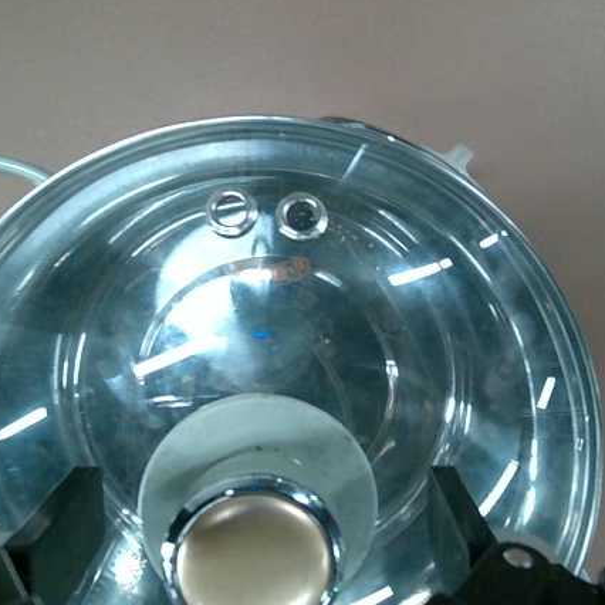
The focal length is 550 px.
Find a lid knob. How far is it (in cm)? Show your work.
Location: (250, 553)
Edge pixels: (178, 548), (330, 548)
Span in pixels = 330 − 178 = 152 px
Actual span ≈ 3.5 cm
Distance from the camera = focal length × actual span ÷ span in pixels = 550 × 3.5 ÷ 152 = 12.7 cm
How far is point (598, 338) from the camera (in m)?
0.333
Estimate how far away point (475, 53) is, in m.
0.315
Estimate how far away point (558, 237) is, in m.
0.327
